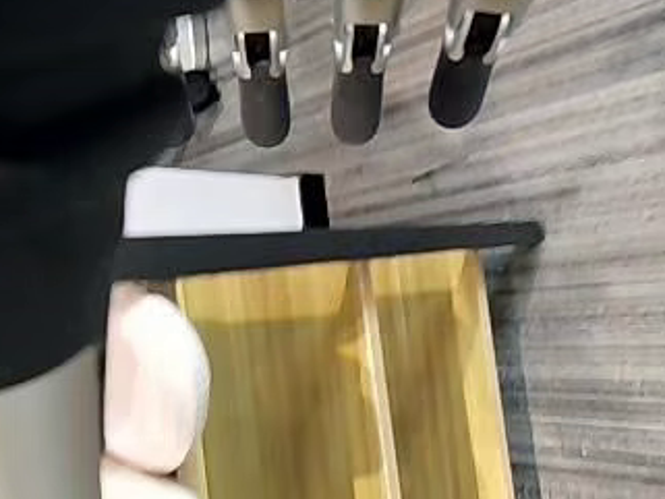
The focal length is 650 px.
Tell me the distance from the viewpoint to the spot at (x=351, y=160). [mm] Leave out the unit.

798

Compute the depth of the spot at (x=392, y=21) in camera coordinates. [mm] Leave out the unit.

159

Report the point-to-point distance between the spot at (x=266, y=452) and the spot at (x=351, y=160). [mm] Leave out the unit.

401

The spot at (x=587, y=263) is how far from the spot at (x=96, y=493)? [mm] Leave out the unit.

638

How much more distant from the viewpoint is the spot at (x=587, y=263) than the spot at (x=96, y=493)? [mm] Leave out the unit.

582

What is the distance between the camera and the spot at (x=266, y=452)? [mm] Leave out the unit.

515

